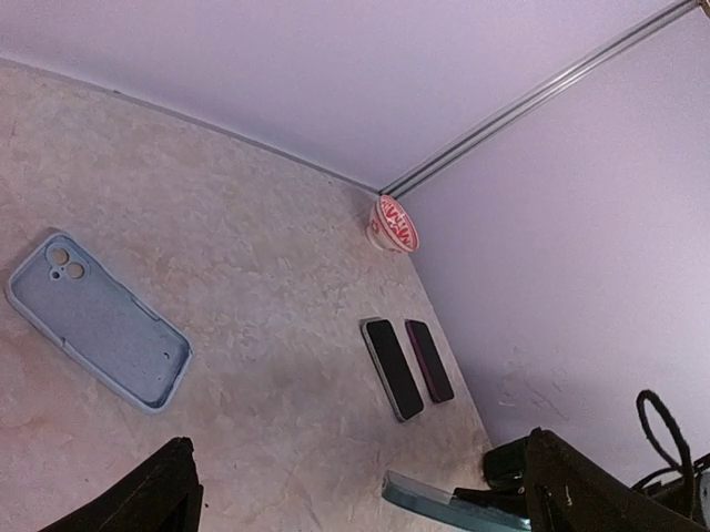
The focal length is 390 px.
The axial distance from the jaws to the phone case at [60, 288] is 5.6 inches.
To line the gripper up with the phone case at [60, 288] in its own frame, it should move 8.7 inches to the left and 1.2 inches down.
